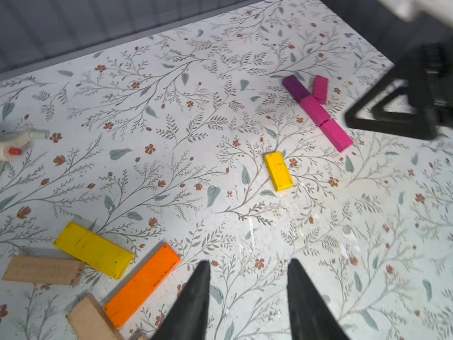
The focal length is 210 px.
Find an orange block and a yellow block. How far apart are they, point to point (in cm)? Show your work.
Orange block: pixel (127, 301), depth ≈ 24.6 cm
Yellow block: pixel (104, 256), depth ≈ 26.1 cm
Difference across the image ≈ 5.5 cm
Depth difference = 26.1 - 24.6 = 1.5 cm
Straight-line distance = √(difference across the image² + depth difference²) = √(5.5² + 1.5²) = 5.7 cm
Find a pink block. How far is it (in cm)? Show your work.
Position in the image: (334, 132)
Edges: (325, 122), (347, 147)
Size in pixels = √((347 - 325)² + (147 - 122)²) = 33 px
True size ≈ 5.9 cm
Depth = focal length · true size / size in pixels = 210 · 5.9 / 33 = 37.5 cm
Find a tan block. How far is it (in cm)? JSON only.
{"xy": [28, 269], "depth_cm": 24.5}
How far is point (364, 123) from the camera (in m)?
0.194
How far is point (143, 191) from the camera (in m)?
0.316
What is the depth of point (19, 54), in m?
0.383
